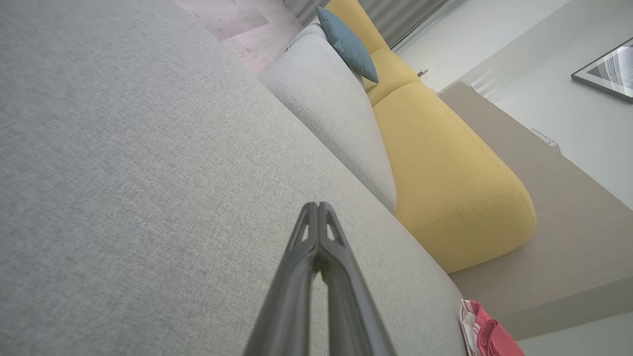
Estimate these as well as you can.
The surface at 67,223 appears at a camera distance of 122 millimeters.
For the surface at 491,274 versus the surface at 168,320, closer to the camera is the surface at 168,320.
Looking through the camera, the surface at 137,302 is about 130 millimeters away.
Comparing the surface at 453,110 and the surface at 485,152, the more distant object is the surface at 453,110.
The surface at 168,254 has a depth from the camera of 152 millimeters.
